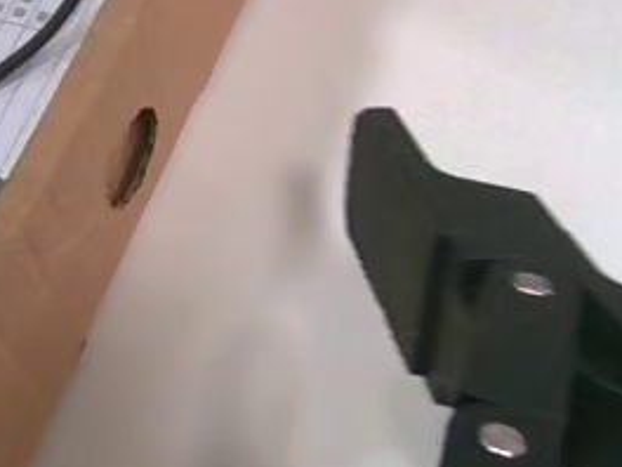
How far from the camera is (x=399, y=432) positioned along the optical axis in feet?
0.604

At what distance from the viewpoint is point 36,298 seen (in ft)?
0.510

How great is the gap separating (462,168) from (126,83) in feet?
0.232

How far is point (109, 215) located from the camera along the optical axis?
0.576ft

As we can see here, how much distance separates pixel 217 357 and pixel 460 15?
8.5 cm

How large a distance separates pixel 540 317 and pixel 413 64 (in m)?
0.104

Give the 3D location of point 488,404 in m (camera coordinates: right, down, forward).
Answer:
(0.015, 0.015, 0.101)

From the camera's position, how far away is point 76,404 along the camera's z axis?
18.5 cm

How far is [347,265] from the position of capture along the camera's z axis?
195 millimetres

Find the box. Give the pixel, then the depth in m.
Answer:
(154, 45), 0.168 m

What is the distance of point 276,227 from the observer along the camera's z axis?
0.647 ft

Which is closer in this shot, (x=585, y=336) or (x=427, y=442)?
(x=585, y=336)

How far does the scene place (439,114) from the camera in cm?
20.6

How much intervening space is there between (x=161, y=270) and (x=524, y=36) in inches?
3.33

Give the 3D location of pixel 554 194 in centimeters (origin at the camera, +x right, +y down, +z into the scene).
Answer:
(4.3, -0.8, 19.9)

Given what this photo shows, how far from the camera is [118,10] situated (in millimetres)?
155
